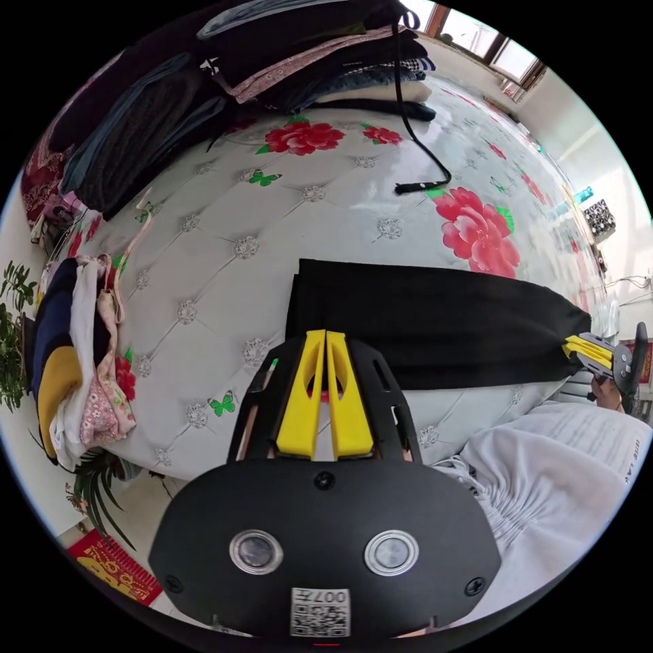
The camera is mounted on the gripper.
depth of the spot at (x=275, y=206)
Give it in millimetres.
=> 225 millimeters
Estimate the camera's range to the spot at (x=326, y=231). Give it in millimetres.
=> 224 millimeters
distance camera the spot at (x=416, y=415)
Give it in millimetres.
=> 207 millimeters
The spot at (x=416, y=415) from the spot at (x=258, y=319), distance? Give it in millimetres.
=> 224 millimeters
